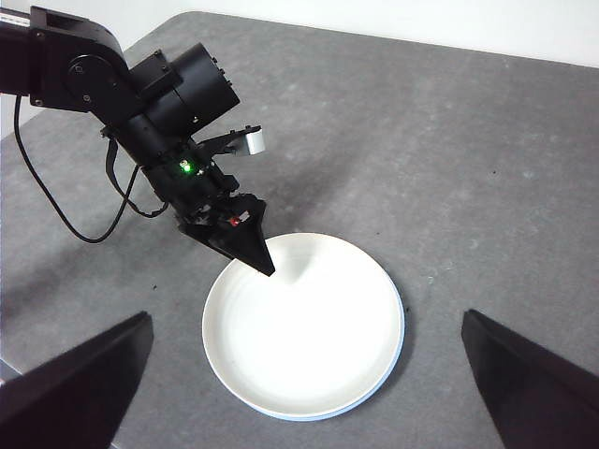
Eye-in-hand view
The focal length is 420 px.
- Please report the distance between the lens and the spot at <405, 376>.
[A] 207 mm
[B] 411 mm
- B
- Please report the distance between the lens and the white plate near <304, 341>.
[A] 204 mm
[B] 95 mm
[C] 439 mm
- C
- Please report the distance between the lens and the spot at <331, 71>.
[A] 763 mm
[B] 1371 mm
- A
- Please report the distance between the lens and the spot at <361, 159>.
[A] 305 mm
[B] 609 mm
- B
